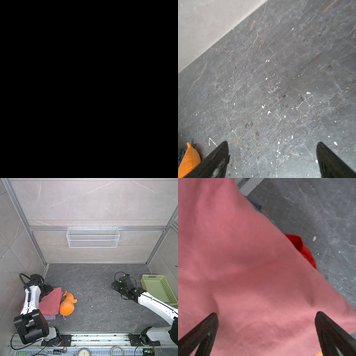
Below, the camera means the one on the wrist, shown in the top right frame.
distance from camera to point (352, 36):
20.0 centimeters.
point (198, 152) depth from viewpoint:
37.9 centimeters.
distance camera to point (299, 105):
23.0 centimeters.
point (334, 113) depth:
19.3 centimeters.
point (180, 53) or point (248, 87) in front:
Point (248, 87).
depth of point (233, 73):
36.6 centimeters.
